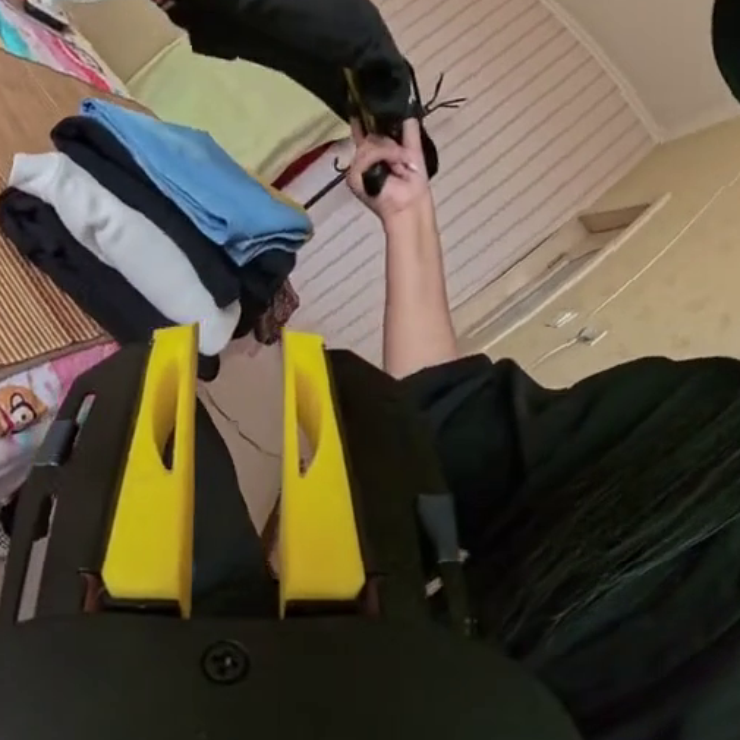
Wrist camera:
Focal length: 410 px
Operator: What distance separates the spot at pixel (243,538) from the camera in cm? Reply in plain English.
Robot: Close to 45.6cm.
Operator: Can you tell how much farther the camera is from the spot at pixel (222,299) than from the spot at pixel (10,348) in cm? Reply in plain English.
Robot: Estimated 16.2cm.
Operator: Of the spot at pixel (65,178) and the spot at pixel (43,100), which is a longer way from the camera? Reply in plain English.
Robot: The spot at pixel (43,100) is more distant.
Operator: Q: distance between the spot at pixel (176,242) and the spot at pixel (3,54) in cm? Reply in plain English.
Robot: 86.5cm or so.
